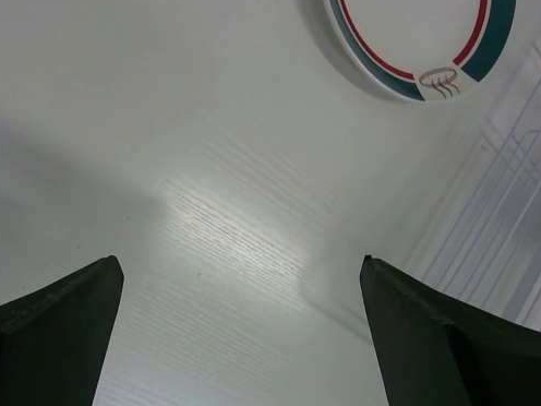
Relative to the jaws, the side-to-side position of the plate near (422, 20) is 14.4 centimetres right.
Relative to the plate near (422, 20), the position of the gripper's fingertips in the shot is lower.
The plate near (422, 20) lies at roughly 34.8 centimetres from the camera.
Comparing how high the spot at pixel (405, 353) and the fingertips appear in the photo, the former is lower.
